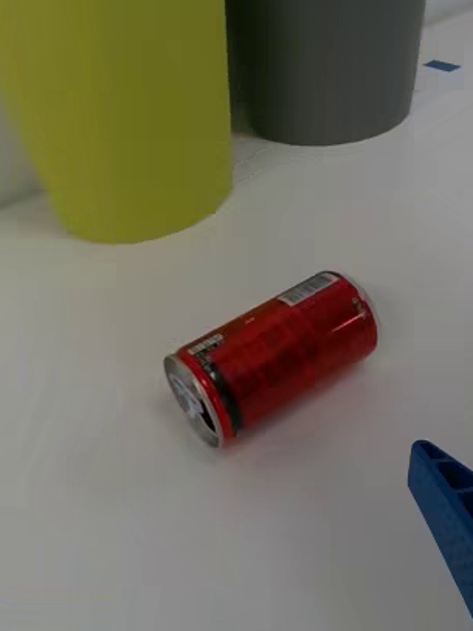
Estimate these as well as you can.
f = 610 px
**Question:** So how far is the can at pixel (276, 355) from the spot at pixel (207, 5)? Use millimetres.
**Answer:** I get 249 mm.

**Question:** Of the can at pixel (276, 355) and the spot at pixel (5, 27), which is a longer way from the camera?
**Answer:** The spot at pixel (5, 27), I'd say.

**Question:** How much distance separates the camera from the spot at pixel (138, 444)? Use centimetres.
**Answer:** It's 32.1 cm away.

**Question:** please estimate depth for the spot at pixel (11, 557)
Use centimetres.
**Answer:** Approximately 27.7 cm.

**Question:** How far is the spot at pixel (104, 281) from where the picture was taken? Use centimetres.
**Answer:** Roughly 43.9 cm.

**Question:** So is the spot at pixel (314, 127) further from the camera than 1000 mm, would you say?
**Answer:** no

